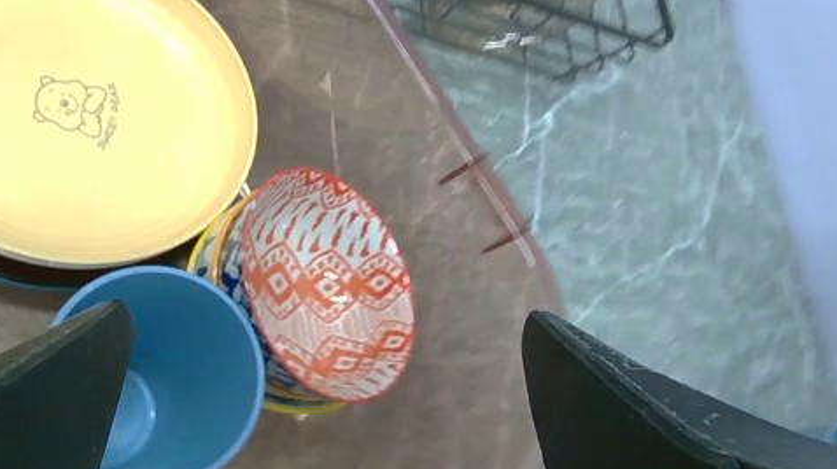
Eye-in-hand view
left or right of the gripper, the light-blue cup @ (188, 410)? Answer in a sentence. To line up with the light-blue cup @ (188, 410), the gripper must shift left.
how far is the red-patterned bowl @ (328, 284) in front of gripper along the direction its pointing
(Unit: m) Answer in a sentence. Moving straight along its axis, the tool tip reaches the level of the red-patterned bowl @ (328, 284) after 0.144 meters.
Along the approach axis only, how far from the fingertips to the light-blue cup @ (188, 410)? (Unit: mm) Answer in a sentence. The approach-axis offset between the TCP and the light-blue cup @ (188, 410) is 70 millimeters.
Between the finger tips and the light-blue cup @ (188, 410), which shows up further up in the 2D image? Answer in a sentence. The finger tips are further up in the 2D image.
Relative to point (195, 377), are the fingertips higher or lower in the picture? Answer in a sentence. In the picture, the fingertips appear higher than point (195, 377).
